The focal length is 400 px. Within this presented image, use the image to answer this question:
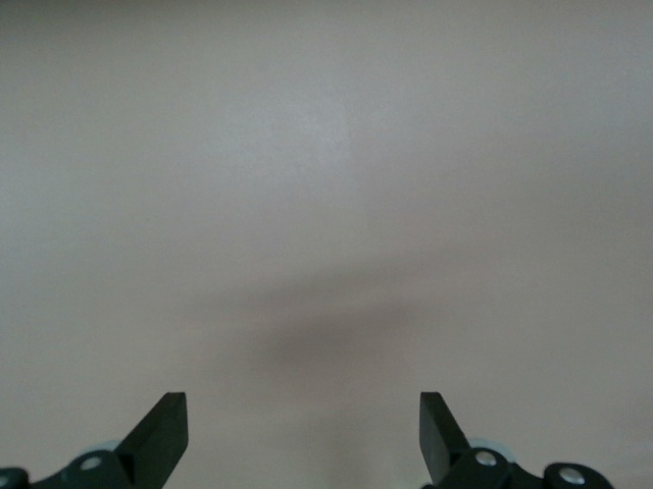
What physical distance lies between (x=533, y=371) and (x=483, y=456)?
0.621 m

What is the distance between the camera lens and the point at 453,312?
617 millimetres

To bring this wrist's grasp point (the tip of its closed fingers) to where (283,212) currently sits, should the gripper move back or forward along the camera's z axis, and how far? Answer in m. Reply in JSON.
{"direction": "forward", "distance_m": 0.422}

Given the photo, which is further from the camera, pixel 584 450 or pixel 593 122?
pixel 584 450

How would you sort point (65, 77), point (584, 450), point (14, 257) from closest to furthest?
1. point (65, 77)
2. point (14, 257)
3. point (584, 450)

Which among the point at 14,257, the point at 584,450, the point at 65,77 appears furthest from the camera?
the point at 584,450

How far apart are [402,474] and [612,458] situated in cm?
35.6

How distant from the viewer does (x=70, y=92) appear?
55.2 cm

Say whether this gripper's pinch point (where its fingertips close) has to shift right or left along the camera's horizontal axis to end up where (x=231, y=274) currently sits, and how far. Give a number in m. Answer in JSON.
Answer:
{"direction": "left", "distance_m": 0.139}

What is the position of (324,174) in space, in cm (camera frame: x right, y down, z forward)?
(-0.7, -10.9, 57.9)

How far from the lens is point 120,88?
55.3 cm

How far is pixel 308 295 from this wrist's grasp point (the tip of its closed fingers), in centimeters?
44.5

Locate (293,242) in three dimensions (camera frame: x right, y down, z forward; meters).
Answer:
(-0.054, -0.009, 0.594)

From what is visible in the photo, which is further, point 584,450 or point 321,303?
point 584,450

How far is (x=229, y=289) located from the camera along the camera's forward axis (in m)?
0.604

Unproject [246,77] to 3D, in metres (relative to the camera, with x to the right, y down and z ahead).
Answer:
(-0.117, -0.241, 0.554)

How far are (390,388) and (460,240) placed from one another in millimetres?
261

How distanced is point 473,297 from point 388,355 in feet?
0.528

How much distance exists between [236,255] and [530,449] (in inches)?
22.91

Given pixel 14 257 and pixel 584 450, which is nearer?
pixel 14 257

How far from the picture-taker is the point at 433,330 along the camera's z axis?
0.621m

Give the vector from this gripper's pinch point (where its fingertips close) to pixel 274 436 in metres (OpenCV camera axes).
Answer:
(-0.079, 0.246, 0.481)

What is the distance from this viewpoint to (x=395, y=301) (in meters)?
0.612

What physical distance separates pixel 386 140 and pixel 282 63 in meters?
0.181

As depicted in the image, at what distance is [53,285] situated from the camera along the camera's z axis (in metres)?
0.597

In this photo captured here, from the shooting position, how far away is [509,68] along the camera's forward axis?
55.9 centimetres

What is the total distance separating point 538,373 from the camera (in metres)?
0.636
